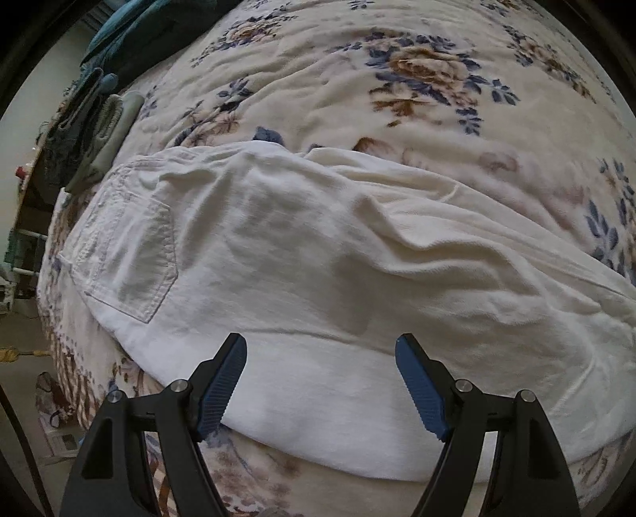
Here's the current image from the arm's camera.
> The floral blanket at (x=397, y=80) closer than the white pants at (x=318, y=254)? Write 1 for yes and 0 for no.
0
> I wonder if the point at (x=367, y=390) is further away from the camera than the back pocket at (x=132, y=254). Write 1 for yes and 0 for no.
0
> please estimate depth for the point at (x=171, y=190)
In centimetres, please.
about 18.5 centimetres
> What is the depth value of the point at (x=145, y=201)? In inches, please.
about 7.9 inches
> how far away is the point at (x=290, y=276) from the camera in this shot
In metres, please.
about 0.157 metres
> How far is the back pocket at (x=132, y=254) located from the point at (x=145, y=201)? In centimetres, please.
about 5.8 centimetres
